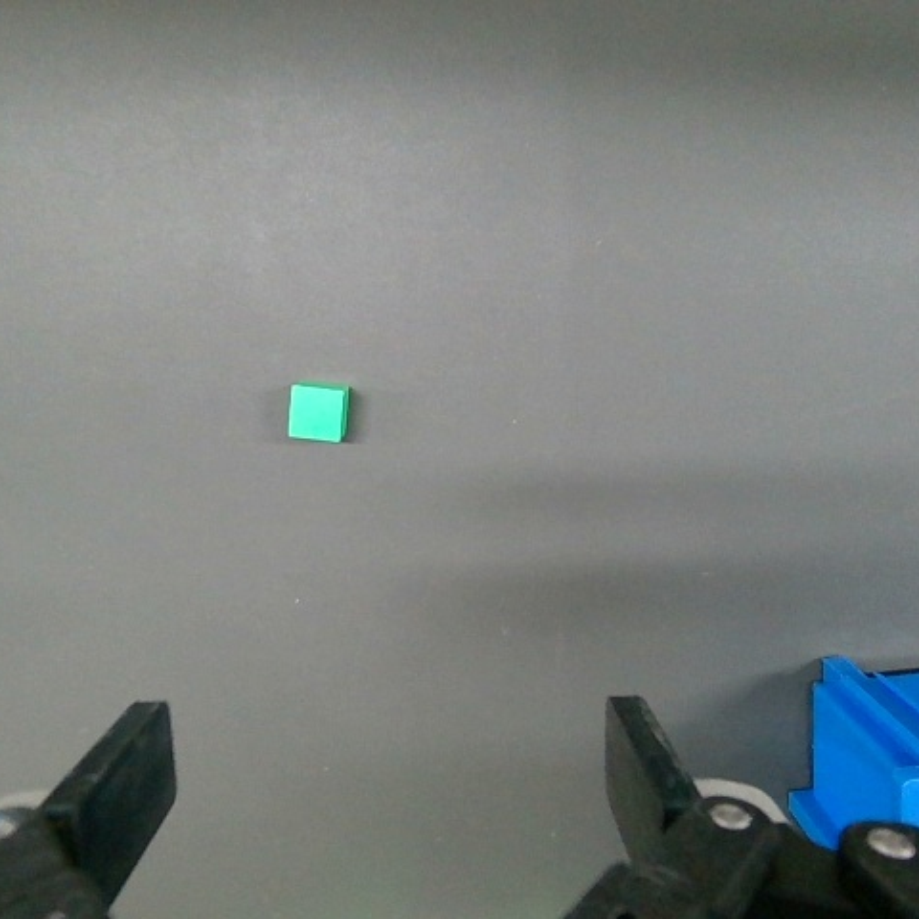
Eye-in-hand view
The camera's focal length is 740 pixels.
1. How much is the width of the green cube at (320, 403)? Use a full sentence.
To fit around the green cube at (320, 403), the fingers should spread 4.0 cm.
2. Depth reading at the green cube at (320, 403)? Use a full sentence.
The camera is separated from the green cube at (320, 403) by 51.6 cm.
